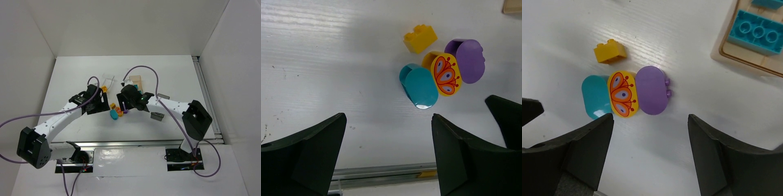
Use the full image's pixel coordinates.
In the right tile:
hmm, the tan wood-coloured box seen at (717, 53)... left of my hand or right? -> Right, I think.
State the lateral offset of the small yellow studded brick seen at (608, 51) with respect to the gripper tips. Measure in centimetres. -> 5.5 centimetres to the left to line up with the small yellow studded brick seen at (608, 51).
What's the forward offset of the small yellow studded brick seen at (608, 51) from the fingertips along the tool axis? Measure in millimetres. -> Close to 94 millimetres.
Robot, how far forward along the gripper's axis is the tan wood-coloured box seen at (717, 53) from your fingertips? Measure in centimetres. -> 10.1 centimetres more.
